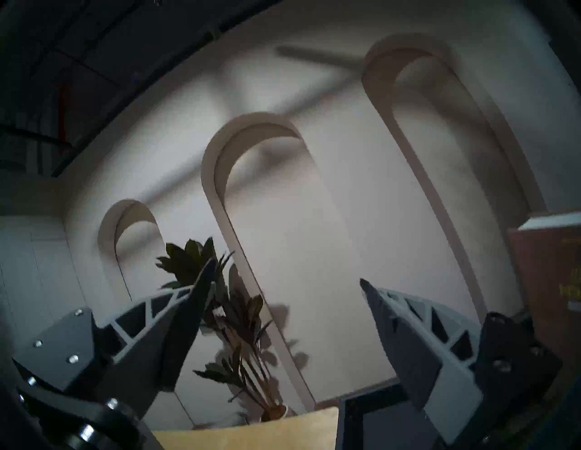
From where this photo was taken, how far away is the point at (391,147), in feet? Answer: 4.3
Could you check which is nearer to the camera, the point at (352,399) or the point at (108,218)? Answer: point at (352,399)
Would the point at (262,439) be more than 4 ft from the camera in this shot? Answer: No.
Checking: how far is the point at (251,136) from my camera right now, in feet? Answer: 5.6
Say the depth of the point at (237,169). Measure in feet. Answer: 5.7
depth of the point at (405,112)
Measure in feet. Answer: 4.8
Could you tell me how far apart the point at (108,218) and the point at (352,399) really are, in feet? Answer: 7.7
dist the point at (251,136) to the point at (405,112), in feet? Answer: 3.8
